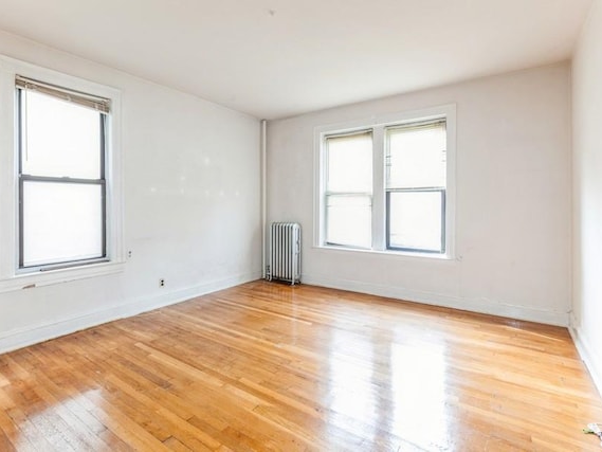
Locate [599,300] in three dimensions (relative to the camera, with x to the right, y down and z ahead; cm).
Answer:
(209, 52, 245)

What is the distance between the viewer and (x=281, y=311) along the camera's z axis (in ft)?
12.9

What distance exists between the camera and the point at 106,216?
11.7 ft

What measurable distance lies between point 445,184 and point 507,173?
2.10 feet

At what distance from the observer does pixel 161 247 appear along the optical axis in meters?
4.05

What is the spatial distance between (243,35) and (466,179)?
2887mm

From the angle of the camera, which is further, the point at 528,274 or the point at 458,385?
the point at 528,274

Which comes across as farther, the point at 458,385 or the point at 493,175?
the point at 493,175

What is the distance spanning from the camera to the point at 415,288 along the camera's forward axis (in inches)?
173

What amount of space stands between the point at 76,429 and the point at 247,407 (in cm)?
94

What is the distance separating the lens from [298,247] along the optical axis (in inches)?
212

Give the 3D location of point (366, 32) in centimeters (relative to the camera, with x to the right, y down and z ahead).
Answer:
(54, -161, 282)

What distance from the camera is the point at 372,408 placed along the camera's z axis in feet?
6.75

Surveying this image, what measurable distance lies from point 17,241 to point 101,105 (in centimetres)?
156

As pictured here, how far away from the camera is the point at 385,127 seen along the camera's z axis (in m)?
4.59

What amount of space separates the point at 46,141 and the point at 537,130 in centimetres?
490

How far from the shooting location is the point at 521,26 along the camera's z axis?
2794 mm

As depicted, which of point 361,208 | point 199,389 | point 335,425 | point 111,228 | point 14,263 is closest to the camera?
point 335,425

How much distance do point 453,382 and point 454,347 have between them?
0.65 meters

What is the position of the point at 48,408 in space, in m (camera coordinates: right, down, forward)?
(-1.54, 1.11, 1.97)

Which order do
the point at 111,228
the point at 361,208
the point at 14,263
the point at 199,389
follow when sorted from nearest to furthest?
the point at 199,389 → the point at 14,263 → the point at 111,228 → the point at 361,208

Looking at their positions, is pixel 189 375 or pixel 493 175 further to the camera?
pixel 493 175

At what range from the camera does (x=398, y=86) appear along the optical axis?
408cm
